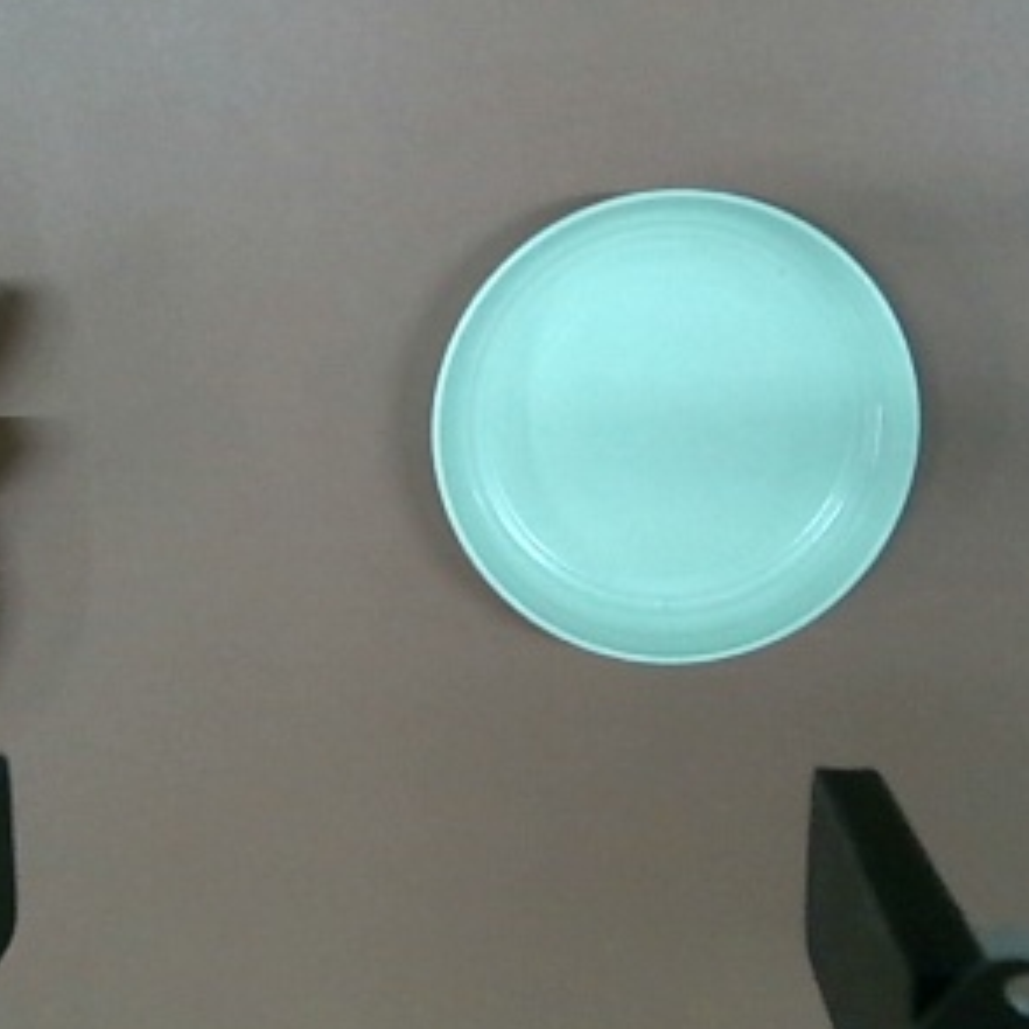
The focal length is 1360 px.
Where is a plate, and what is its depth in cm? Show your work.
Pixel: (673, 425)
Edge pixels: (432, 427), (922, 427)
Apparent size = 922 - 432 = 490 px
True size ≈ 20.1 cm
Depth = focal length × true size / apparent size = 1360 × 20.1 / 490 = 55.8 cm
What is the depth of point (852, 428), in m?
0.57
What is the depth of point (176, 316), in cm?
56.9
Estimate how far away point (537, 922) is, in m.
0.62
